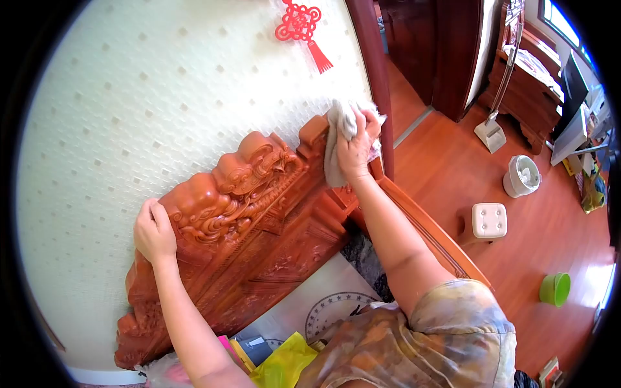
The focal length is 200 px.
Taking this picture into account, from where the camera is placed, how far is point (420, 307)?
0.626ft

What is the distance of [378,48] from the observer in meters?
0.328

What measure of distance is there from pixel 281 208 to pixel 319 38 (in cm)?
34.3

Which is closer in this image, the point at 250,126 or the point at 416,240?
the point at 416,240

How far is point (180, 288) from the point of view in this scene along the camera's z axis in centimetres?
21.3

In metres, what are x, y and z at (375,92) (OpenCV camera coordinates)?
(0.145, -0.293, 0.462)

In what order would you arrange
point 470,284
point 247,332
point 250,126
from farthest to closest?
point 247,332 → point 250,126 → point 470,284

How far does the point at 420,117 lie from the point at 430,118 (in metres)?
0.091

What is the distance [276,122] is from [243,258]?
1.030 ft

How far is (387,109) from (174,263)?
632 mm

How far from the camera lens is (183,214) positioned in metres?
0.239

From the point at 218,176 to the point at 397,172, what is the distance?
1233 millimetres

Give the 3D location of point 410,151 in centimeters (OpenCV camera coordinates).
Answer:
(65.2, -36.1, 130.9)

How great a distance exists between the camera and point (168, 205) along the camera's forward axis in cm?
23.1

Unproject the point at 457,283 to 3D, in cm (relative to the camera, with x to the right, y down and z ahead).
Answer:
(16.5, 9.8, 18.4)

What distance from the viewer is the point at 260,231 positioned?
0.409m

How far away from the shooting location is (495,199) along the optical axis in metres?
1.051

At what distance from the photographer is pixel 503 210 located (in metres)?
0.812

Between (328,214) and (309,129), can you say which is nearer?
(309,129)

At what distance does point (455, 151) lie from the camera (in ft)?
3.962

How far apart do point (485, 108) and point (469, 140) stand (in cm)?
60.1

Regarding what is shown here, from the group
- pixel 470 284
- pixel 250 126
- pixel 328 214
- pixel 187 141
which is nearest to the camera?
pixel 470 284
